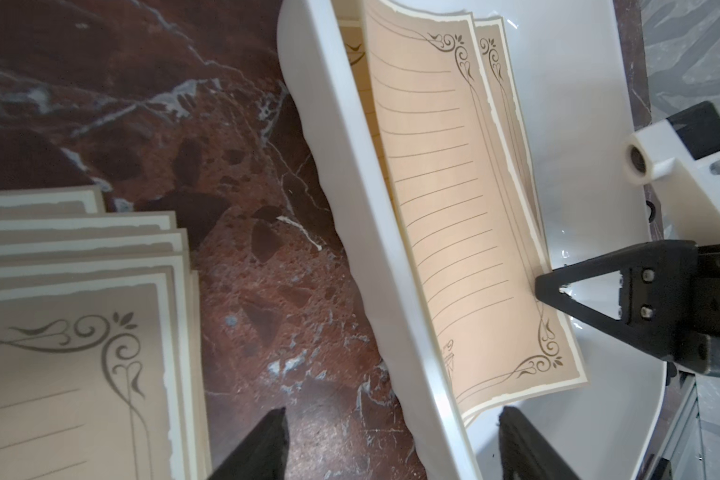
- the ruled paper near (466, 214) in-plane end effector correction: Right 52 mm and up 4 mm
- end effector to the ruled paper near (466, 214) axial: 149 mm
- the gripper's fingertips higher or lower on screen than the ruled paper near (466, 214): Lower
